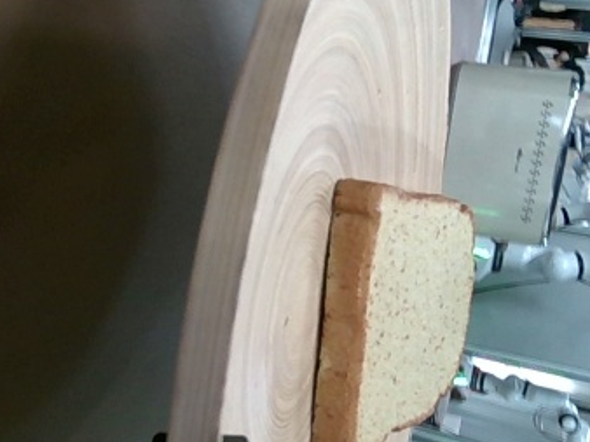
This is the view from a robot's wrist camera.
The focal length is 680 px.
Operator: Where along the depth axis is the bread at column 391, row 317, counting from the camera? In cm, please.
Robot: Roughly 27.3 centimeters from the viewpoint.
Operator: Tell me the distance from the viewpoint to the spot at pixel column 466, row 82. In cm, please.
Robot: The depth is 96.3 centimeters.
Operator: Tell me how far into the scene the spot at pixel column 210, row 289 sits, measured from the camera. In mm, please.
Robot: The camera is 105 millimeters from the spot at pixel column 210, row 289.
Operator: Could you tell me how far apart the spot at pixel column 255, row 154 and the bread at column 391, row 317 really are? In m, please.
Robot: Roughly 0.178 meters in a straight line.
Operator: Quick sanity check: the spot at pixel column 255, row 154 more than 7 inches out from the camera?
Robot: No.
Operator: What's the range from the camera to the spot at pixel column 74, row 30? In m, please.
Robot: Maybe 0.175 meters.
